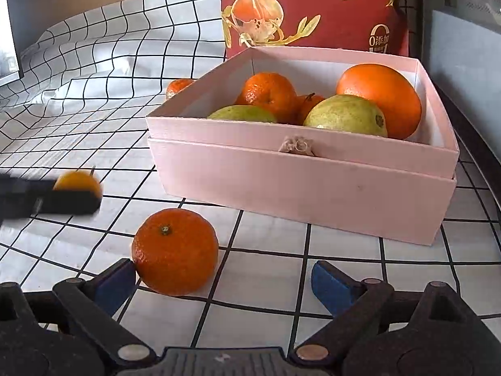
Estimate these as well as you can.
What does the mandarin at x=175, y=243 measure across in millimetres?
45

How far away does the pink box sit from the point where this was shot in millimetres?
149

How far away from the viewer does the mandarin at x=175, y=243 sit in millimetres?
145

